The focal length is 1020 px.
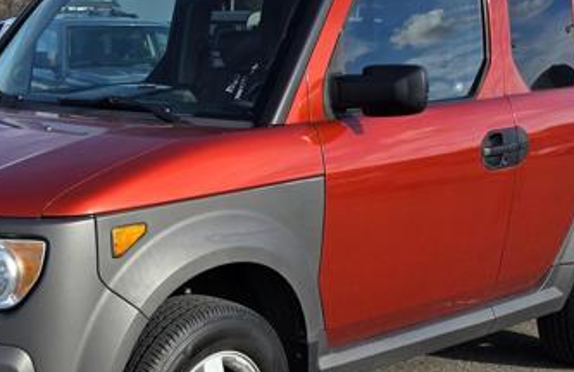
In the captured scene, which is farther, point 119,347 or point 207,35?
point 207,35

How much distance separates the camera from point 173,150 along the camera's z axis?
313cm

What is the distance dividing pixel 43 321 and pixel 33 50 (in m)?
1.86

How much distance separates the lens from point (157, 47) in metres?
3.93

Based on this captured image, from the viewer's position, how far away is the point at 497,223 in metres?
4.23

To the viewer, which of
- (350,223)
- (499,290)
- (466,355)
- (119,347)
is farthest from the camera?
(466,355)

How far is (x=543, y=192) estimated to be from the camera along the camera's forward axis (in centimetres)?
447

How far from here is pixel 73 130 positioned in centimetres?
338

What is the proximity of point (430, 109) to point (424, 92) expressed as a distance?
465 mm

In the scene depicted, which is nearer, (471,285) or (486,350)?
(471,285)

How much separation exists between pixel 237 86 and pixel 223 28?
32cm

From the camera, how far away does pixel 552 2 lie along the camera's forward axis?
15.4 ft

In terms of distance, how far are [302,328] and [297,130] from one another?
0.68 meters

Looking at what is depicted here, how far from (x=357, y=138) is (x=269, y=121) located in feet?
1.20

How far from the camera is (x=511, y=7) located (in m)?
4.44

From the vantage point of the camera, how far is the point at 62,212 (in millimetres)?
2792

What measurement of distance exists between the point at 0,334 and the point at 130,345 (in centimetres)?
38

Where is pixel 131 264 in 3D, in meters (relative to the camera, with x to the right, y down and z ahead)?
(-0.45, 0.23, 2.92)

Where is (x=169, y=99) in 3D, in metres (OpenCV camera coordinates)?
(-0.43, -0.32, 3.70)

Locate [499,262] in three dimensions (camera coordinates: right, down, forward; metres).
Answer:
(0.87, 0.32, 4.32)

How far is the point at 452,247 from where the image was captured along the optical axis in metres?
4.03

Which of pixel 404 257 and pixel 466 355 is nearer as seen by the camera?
pixel 404 257

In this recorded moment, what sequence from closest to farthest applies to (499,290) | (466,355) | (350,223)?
(350,223) → (499,290) → (466,355)
